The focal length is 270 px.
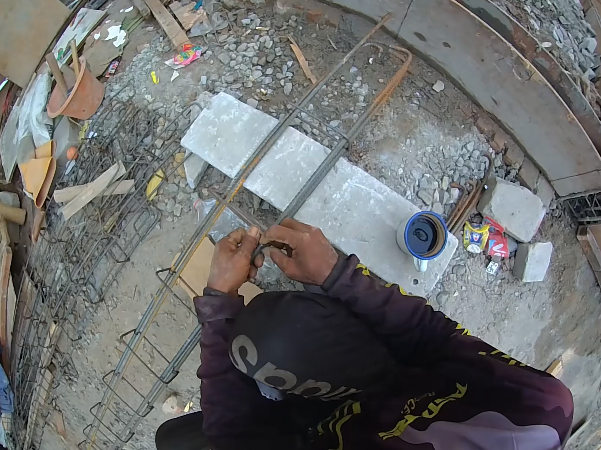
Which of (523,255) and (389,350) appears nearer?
(389,350)

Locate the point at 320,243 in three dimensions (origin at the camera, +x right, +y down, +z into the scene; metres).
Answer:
(0.028, 0.026, 0.371)

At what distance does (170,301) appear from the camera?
70.6 cm

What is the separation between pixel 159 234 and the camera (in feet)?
2.355

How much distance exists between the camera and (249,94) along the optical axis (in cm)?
71.5

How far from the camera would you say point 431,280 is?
17.72 inches

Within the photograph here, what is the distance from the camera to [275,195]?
1.596ft

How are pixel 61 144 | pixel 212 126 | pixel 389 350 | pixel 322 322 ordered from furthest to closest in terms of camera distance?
pixel 61 144, pixel 212 126, pixel 389 350, pixel 322 322

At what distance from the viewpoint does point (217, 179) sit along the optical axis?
2.381 feet

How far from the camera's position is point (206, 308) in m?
0.337

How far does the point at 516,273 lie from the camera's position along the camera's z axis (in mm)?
612

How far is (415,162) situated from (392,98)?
191 mm

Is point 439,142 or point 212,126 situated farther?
point 439,142

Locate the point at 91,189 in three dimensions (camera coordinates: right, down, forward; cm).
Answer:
(-67.2, -11.6, 64.9)

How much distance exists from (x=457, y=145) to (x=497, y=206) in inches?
8.16

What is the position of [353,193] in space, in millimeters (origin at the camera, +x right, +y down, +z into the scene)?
(95, -57, 472)

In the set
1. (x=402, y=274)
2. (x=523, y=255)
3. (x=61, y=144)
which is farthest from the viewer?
(x=61, y=144)

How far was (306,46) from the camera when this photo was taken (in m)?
0.677

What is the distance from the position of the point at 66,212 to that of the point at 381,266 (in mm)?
951

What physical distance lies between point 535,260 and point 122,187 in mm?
1265

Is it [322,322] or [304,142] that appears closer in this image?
[322,322]

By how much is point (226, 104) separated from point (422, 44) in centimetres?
55.0

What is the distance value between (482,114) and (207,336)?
854mm
